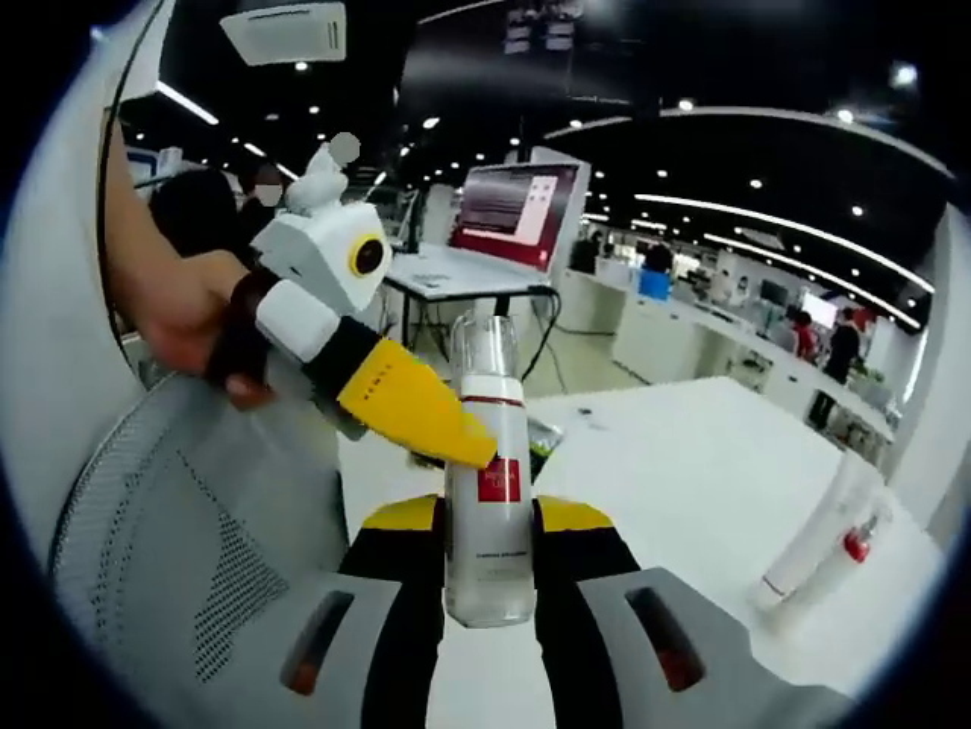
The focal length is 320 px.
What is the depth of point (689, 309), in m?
2.902
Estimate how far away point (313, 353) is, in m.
0.097
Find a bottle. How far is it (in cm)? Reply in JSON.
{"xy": [490, 593], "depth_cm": 8.1}
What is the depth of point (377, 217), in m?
0.167
